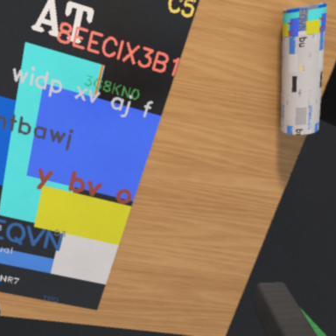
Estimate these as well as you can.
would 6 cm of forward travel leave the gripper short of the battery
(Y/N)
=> Y.
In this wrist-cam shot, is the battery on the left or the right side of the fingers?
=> Right.
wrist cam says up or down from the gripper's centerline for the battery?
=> Up.
